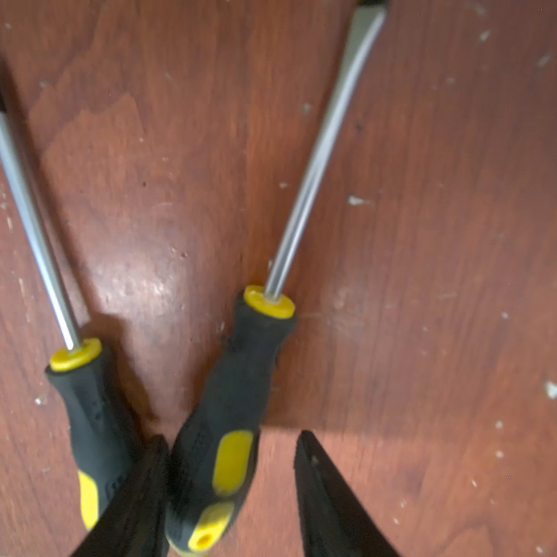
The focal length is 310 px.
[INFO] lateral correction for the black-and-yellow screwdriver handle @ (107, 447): Left.
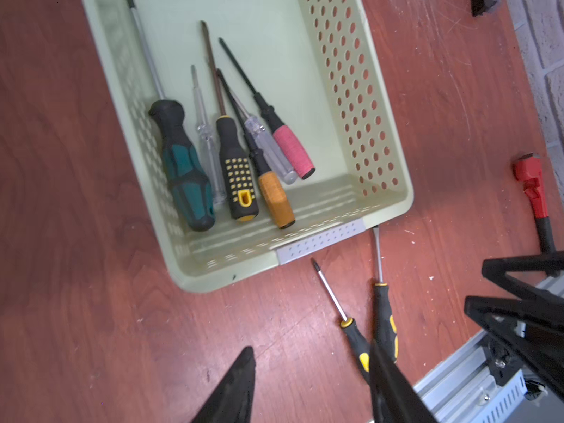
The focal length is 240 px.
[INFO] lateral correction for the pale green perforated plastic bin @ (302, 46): Left.
